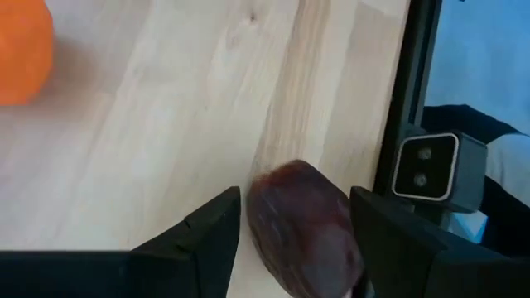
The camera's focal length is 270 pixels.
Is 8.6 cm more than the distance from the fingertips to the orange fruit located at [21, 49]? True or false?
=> false
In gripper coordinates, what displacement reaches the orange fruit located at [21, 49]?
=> 12.1 cm left, 5.8 cm up and 3.1 cm forward
